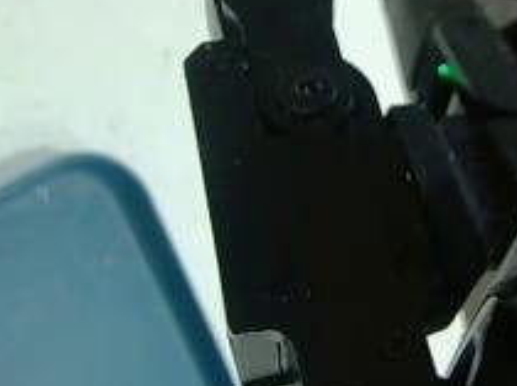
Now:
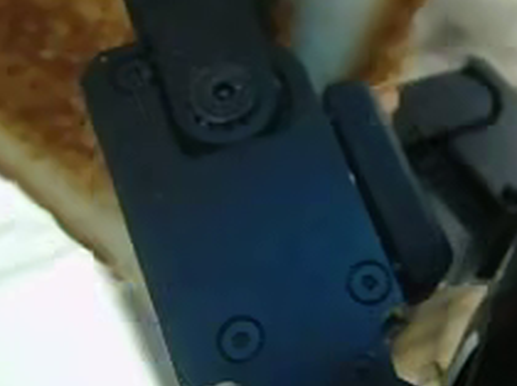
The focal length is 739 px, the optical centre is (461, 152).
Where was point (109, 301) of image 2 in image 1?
out of view
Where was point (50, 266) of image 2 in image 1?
out of view
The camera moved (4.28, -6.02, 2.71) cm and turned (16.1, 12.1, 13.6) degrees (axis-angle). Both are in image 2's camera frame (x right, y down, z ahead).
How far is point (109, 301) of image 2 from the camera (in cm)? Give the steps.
Match in image 1: out of view, so can't triangulate
Estimated depth ≈ 50.6 cm
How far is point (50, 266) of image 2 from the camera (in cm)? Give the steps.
Match in image 1: out of view, so can't triangulate
Estimated depth ≈ 46.2 cm
